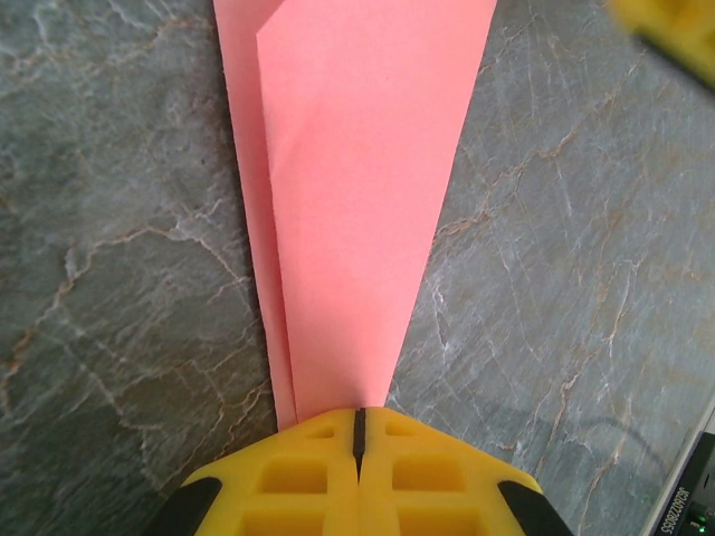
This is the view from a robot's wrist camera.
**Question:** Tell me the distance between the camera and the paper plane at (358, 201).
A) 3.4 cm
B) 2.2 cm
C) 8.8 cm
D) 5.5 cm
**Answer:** C

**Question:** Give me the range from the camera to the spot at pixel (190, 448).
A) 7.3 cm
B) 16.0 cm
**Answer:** A

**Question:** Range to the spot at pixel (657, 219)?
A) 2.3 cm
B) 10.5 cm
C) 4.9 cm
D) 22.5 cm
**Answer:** D

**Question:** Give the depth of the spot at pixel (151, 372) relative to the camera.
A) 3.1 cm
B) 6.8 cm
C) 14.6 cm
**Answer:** B

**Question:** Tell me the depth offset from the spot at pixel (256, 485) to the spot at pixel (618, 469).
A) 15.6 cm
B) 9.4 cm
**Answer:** A

